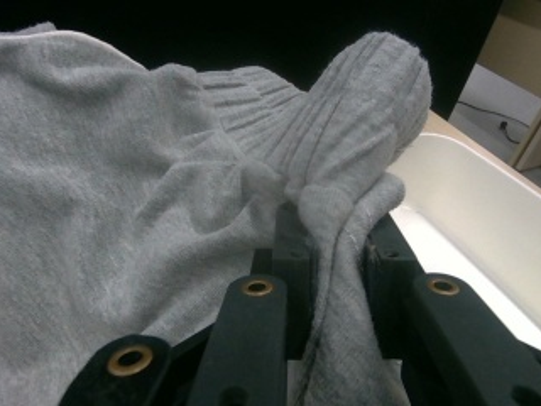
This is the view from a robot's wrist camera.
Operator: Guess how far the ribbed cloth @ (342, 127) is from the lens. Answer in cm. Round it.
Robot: Approximately 10 cm.
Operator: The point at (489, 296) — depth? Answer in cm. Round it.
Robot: I'd say 33 cm.
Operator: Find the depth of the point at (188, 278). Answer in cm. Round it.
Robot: I'd estimate 11 cm.
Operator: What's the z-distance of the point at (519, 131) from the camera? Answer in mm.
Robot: Depth: 1983 mm.
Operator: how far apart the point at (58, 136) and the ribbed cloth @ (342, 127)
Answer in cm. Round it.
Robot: Straight line: 10 cm.
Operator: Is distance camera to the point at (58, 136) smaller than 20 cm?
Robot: yes
